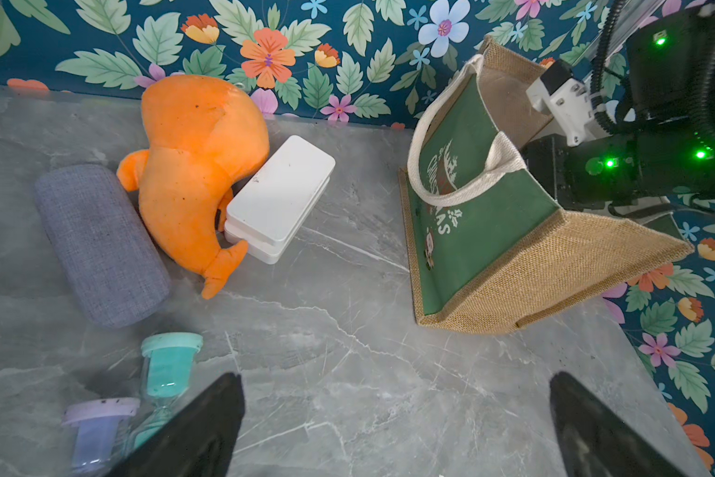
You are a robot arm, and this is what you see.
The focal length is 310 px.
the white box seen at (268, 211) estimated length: 136 millimetres
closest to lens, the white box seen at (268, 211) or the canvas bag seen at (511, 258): the canvas bag
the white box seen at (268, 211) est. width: 70 millimetres
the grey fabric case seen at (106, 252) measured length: 154 millimetres
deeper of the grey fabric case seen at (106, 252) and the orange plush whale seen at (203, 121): the orange plush whale
